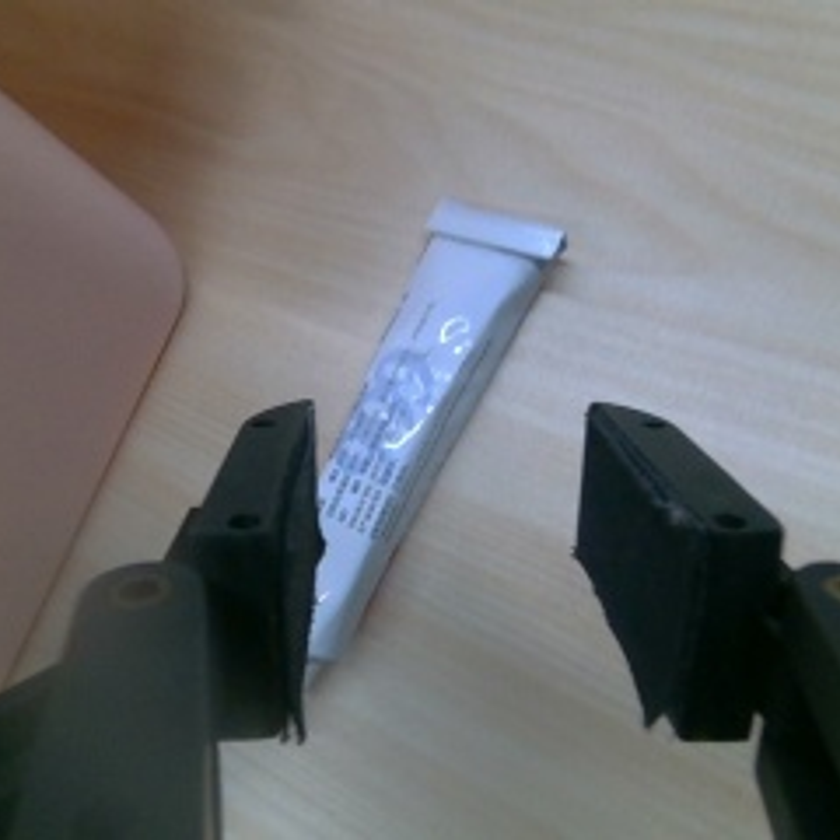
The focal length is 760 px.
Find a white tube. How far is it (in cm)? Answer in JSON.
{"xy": [481, 271], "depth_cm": 18.1}
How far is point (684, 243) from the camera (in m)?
0.180
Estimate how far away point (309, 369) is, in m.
0.199
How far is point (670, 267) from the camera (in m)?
0.180
